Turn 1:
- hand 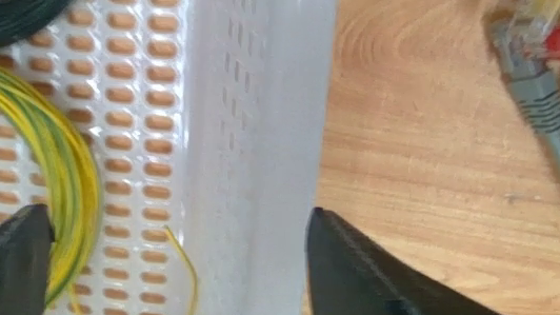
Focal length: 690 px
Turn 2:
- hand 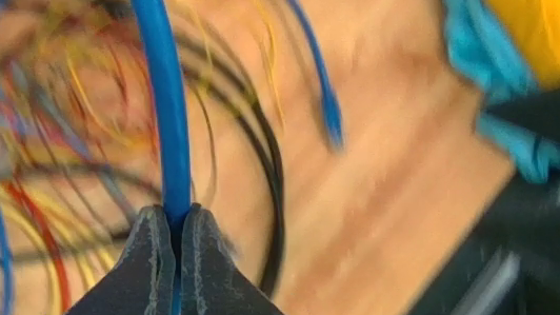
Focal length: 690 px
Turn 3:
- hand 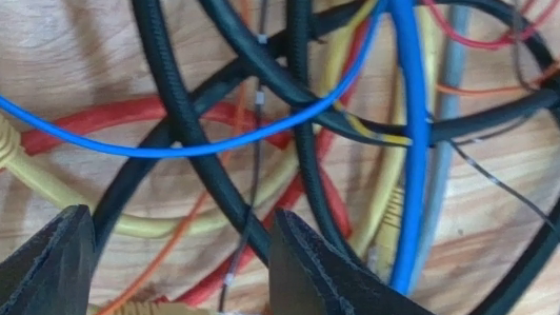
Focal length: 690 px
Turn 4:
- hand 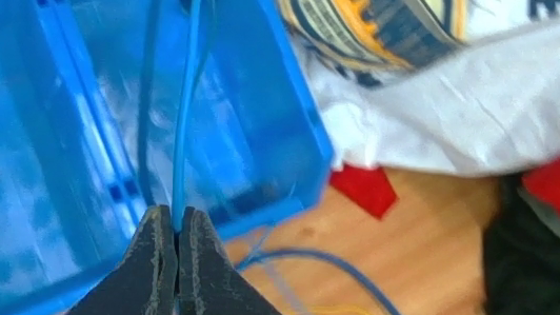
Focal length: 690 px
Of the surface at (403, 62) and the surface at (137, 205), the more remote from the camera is the surface at (403, 62).
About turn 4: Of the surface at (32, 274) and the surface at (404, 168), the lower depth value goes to the surface at (32, 274).
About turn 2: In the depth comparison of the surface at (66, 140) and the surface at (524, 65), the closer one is the surface at (66, 140).
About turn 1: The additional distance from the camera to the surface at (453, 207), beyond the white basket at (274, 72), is 122 millimetres.
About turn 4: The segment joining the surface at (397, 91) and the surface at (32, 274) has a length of 316 millimetres.
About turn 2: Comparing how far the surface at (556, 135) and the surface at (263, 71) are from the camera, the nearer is the surface at (556, 135).
